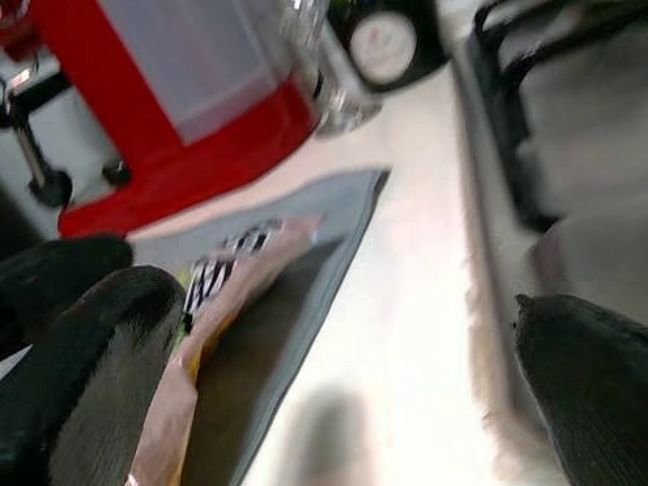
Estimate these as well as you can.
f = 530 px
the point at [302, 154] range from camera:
447 millimeters
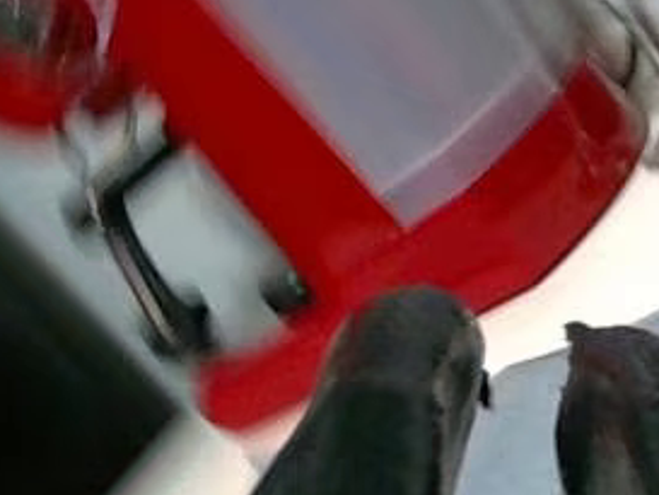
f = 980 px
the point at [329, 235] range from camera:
428 millimeters
